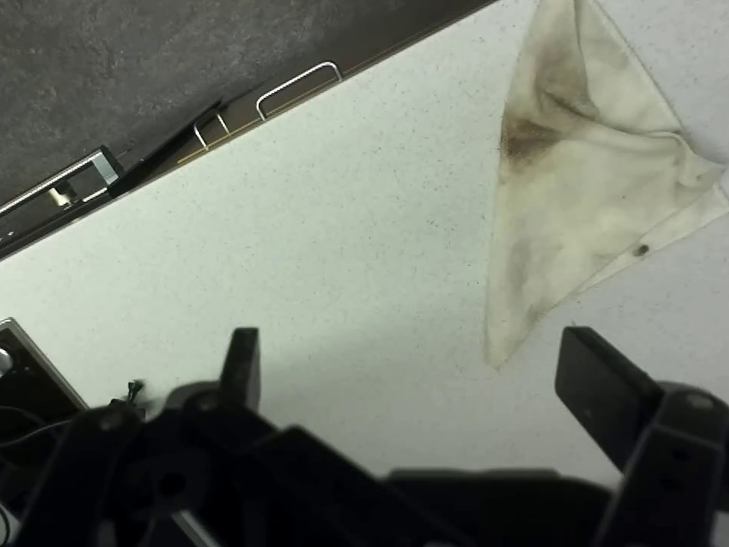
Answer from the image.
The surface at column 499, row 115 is 0.0 cm above the counter.
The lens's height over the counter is 54.7 cm.
